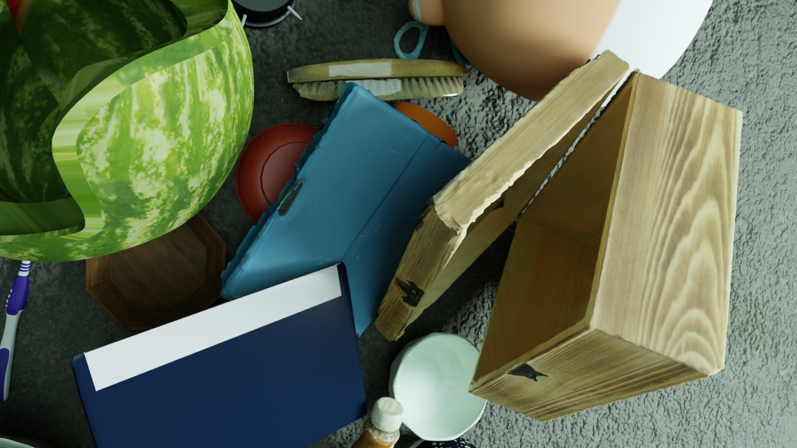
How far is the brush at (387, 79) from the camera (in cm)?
60.2
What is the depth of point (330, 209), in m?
0.535
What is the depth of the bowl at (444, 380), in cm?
64.4
